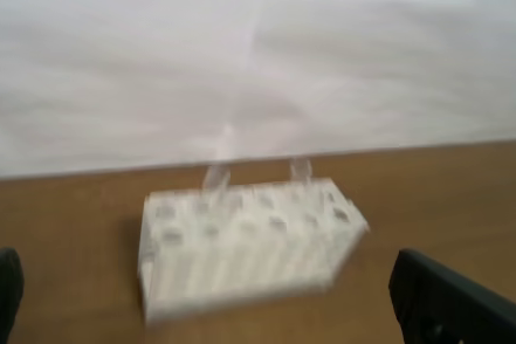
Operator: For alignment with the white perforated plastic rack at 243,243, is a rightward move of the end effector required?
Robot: Yes.
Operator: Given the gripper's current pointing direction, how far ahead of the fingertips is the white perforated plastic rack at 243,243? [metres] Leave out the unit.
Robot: 0.164
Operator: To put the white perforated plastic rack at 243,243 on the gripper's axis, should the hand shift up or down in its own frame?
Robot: down
